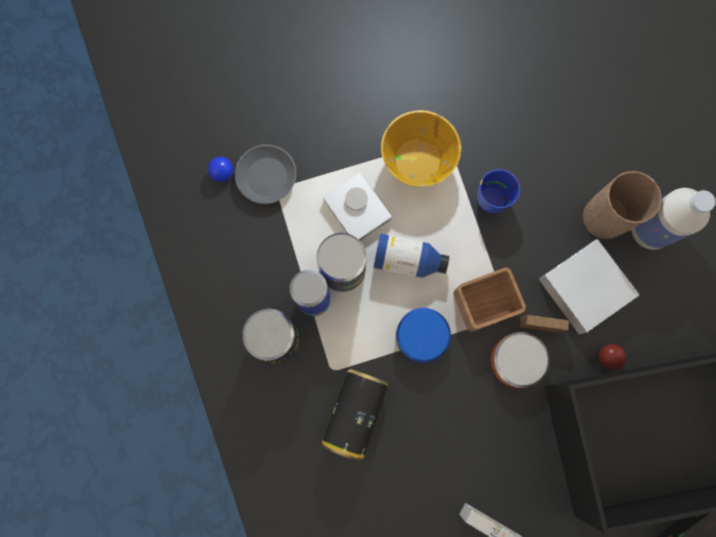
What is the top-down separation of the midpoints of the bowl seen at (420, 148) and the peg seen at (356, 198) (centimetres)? 12.4
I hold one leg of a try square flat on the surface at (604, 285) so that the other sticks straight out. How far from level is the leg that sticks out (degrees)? 90
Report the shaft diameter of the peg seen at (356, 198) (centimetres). 3.7
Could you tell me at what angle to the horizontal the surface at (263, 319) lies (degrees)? 0
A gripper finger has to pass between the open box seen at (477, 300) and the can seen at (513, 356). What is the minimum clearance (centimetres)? 2.4
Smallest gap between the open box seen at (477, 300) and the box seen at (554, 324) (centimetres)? 0.8
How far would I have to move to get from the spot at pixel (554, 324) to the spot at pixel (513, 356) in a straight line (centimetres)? 7.9
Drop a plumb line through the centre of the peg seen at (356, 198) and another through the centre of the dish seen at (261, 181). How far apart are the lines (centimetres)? 15.6
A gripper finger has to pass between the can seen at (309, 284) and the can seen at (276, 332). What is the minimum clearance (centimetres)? 2.3
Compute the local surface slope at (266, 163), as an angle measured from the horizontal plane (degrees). 1
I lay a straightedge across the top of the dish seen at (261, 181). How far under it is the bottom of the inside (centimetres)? 1.5
